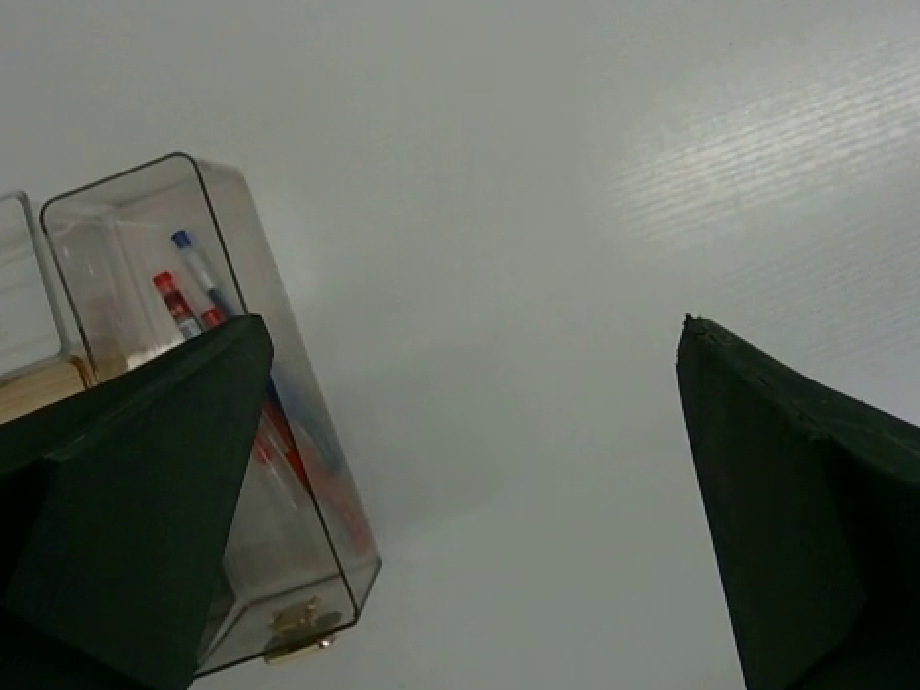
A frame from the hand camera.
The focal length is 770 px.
Turning the photo 90 degrees so its right edge becomes the bottom, would the small clasp at (292, 629) be below or above the gripper?

Above

Which edge of the image, right or left, is the small clasp at (292, 629) closer to than the gripper is?

Left

